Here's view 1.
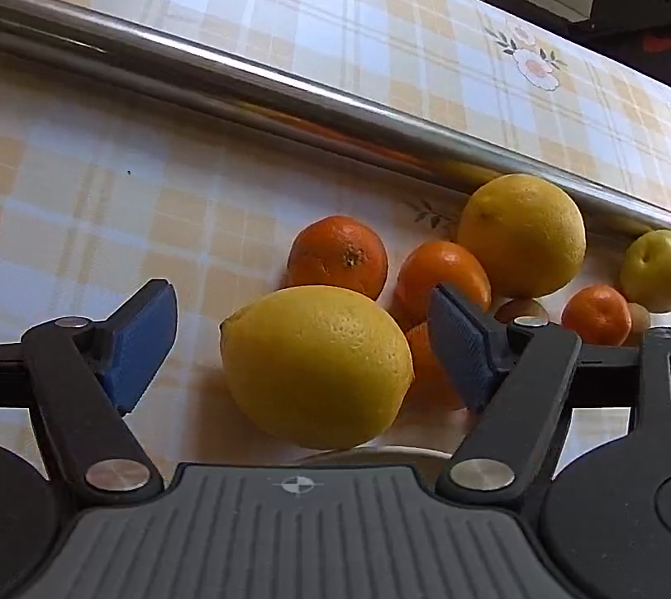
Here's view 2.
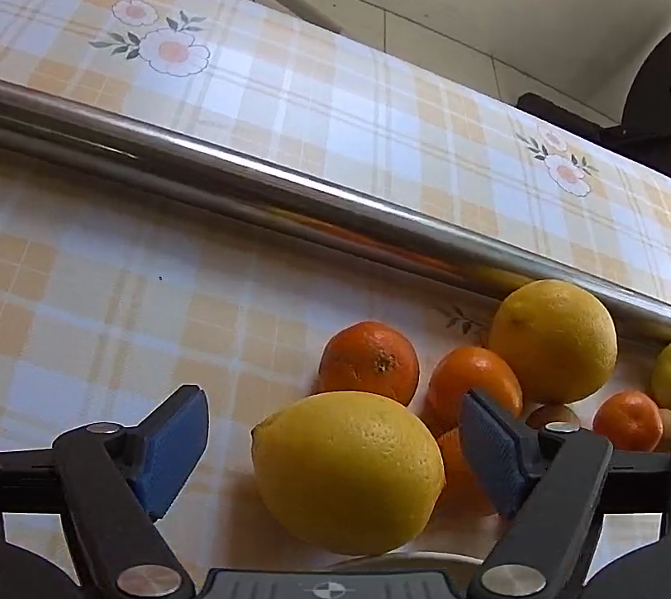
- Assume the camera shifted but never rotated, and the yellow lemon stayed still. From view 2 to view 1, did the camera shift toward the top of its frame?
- no
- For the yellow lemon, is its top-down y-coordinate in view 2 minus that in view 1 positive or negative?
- positive
